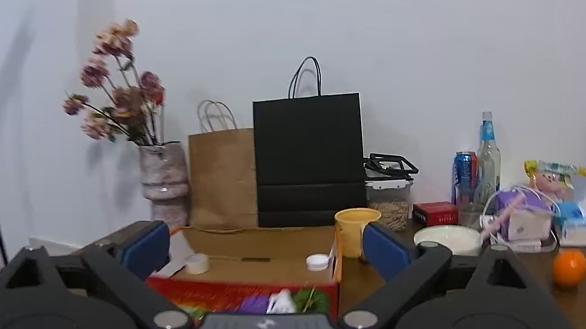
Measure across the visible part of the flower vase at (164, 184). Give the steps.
Physical span ≈ 12.8 cm
Opposite edges: (142, 187), (188, 182)
Span in the image = √((188 - 142)² + (187 - 182)²) = 46 px
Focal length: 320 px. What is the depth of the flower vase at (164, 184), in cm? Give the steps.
Depth = focal length × physical span / span in the image = 320 × 12.8 / 46 = 89.0 cm
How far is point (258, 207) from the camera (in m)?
0.775
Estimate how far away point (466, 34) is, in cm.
69.8
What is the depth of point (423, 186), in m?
0.775
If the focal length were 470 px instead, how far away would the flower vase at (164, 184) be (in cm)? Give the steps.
Depth = focal length × physical span / span in the image = 470 × 12.8 / 46 = 130.8 cm
